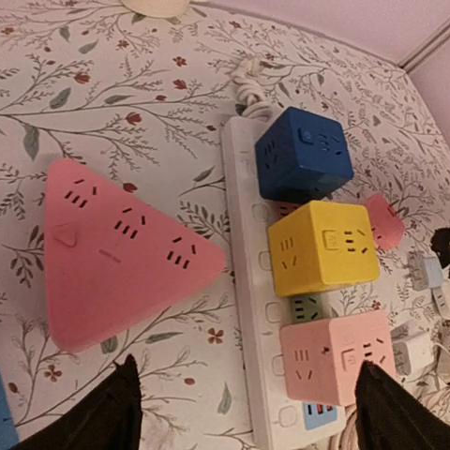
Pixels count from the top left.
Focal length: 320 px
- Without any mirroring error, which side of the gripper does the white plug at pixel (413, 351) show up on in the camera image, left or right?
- Right
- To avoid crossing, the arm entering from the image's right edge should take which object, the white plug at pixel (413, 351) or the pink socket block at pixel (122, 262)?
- The white plug
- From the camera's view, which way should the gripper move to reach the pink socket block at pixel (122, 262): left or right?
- Left
